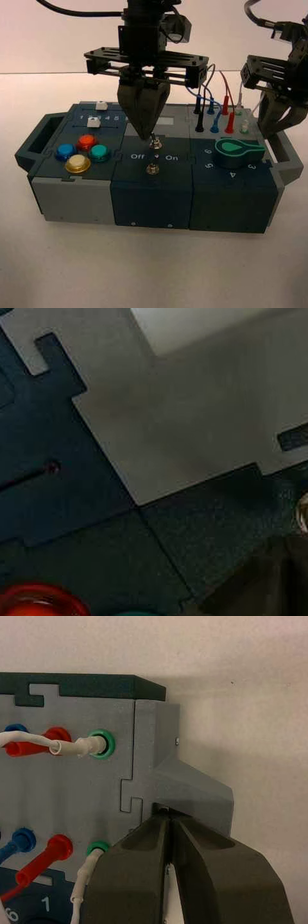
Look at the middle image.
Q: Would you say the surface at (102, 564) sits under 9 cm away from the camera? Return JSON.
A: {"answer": false}
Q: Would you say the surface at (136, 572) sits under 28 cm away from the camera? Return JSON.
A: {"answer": true}
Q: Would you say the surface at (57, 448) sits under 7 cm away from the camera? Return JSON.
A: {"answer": false}
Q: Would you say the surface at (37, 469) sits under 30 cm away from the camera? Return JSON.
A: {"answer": true}
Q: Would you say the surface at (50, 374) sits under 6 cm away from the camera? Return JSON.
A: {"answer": false}
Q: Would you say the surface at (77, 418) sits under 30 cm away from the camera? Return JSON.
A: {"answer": true}
